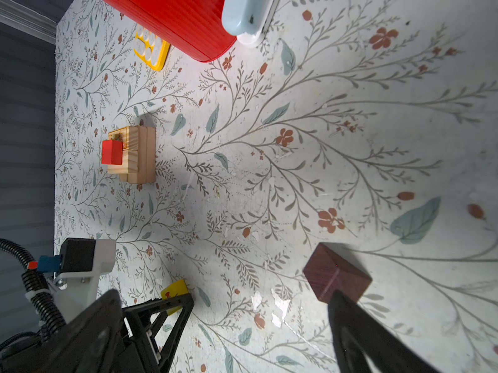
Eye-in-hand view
As the wrist camera sees it, which direction, right or left, brings the gripper toward contact with the yellow calculator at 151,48?
left

Scanning sideways across the image, starting from which edge, right or left, would the yellow calculator turn up sooner?
left

Which way should the camera turn, right or left, for the red cube at 112,145 to leave the frame before whatever is at the centre of the current view does?
right

